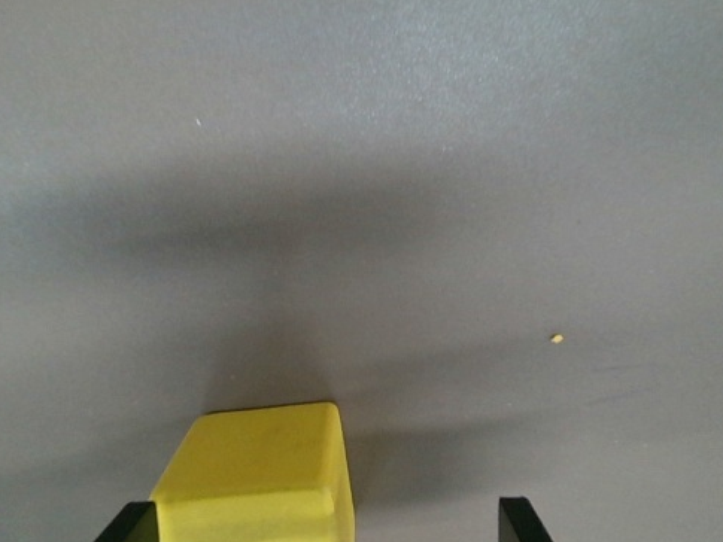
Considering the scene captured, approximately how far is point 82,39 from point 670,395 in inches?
8.51

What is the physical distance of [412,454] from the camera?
198 millimetres

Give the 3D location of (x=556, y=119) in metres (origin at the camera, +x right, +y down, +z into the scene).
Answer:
(0.058, -0.045, 0.172)

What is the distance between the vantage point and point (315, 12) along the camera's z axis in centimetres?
16.7

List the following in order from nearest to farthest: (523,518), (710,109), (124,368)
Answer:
(523,518) → (710,109) → (124,368)

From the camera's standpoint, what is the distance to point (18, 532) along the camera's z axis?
0.683ft

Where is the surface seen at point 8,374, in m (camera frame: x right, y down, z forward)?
(-0.120, 0.035, 0.194)

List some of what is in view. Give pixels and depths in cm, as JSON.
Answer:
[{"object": "yellow block", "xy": [267, 521], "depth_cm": 14.9}]

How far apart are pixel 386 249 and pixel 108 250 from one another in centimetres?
8.8

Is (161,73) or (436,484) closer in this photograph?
(161,73)

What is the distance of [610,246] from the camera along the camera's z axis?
7.11 inches

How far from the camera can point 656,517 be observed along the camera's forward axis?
0.202 m

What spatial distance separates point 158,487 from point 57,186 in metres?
0.097

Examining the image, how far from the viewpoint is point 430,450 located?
19.8cm

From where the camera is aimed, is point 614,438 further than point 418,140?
Yes

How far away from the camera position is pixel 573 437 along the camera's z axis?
196 mm

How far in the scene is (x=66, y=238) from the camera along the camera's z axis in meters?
0.183
